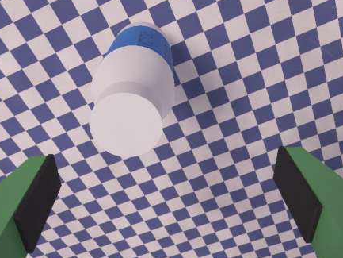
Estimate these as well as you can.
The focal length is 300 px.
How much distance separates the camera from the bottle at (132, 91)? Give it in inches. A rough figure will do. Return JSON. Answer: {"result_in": 5}
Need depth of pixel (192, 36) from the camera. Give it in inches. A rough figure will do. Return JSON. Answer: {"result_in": 9}
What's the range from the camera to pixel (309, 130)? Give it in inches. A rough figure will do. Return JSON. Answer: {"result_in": 10}
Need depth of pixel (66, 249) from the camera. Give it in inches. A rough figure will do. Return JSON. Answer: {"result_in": 13}
